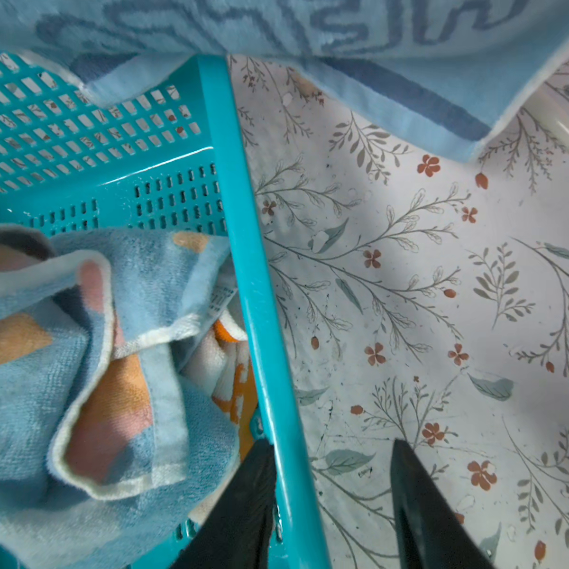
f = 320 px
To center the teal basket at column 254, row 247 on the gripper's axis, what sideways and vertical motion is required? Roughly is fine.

Left by 0.03 meters, up by 0.04 meters

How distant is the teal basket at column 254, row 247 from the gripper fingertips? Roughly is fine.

About 0.07 meters

